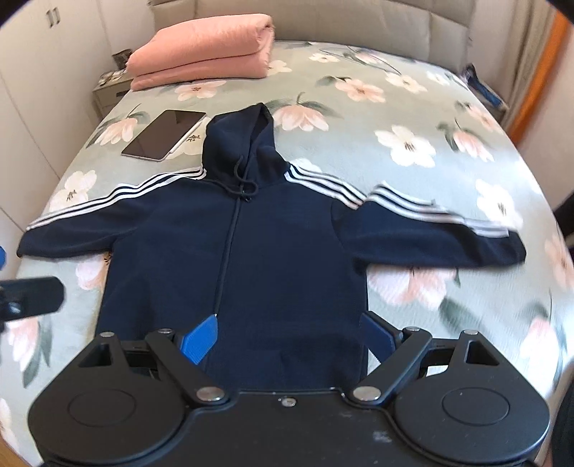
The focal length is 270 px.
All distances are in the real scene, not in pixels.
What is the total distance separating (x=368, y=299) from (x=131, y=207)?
52.4 cm

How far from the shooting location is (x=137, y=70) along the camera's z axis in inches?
31.82

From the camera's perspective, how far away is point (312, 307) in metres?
0.429

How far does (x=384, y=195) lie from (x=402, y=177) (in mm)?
143

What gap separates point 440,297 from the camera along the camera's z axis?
449 mm

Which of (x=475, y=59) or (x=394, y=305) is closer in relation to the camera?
(x=394, y=305)

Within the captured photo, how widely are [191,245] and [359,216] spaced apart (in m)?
0.326

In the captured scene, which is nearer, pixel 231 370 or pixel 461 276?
pixel 231 370

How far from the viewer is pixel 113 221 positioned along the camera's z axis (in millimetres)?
508

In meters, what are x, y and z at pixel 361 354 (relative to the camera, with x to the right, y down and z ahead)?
(0.115, 0.164, 0.385)

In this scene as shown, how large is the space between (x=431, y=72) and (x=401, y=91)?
50.8 centimetres

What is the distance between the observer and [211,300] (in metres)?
0.434

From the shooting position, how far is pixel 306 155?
0.635 metres

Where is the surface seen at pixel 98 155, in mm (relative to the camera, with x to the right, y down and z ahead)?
(-601, -297, 654)

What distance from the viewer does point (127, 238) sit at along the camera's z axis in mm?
475

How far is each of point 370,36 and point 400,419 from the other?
1.631 m

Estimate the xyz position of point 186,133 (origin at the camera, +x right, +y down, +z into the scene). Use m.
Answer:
(-0.293, -0.331, 0.683)

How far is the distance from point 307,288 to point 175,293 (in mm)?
228

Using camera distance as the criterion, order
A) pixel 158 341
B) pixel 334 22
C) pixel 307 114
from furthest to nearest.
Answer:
pixel 334 22
pixel 307 114
pixel 158 341

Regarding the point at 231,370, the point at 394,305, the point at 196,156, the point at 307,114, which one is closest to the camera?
the point at 231,370

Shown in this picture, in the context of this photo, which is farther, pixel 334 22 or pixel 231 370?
pixel 334 22

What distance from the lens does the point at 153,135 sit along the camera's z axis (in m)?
0.684

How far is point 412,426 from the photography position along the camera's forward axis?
43 millimetres
